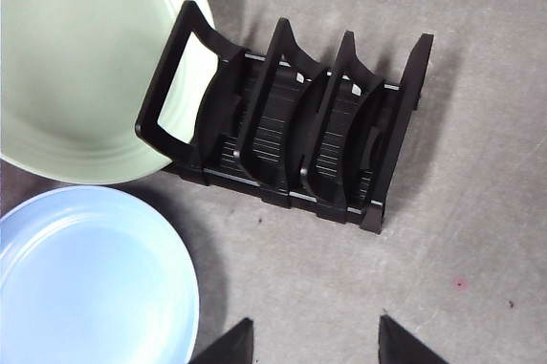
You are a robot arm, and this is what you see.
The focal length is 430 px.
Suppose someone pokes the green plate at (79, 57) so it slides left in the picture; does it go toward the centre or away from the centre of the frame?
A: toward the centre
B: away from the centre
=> B
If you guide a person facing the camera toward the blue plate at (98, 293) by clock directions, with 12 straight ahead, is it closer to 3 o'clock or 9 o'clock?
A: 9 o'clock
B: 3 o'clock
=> B
